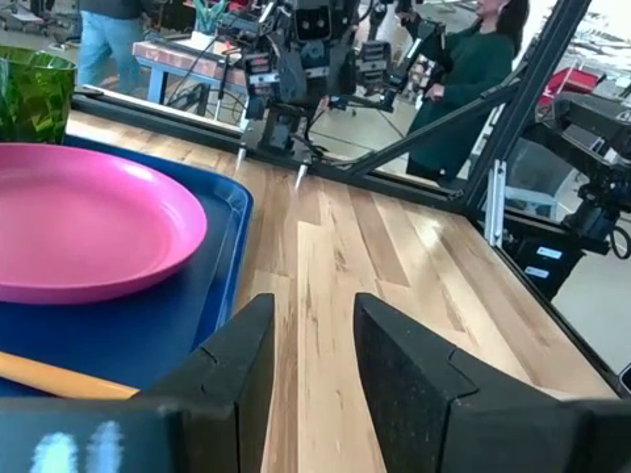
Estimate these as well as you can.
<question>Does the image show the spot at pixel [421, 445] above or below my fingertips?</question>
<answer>In the image, the spot at pixel [421, 445] is below the fingertips.</answer>
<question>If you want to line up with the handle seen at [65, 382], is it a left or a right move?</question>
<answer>Looks like left.</answer>
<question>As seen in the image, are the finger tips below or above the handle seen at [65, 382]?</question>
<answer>In the image, the finger tips are above the handle seen at [65, 382].</answer>
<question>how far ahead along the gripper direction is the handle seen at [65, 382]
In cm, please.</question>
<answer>Roughly 10.4 centimetres.</answer>
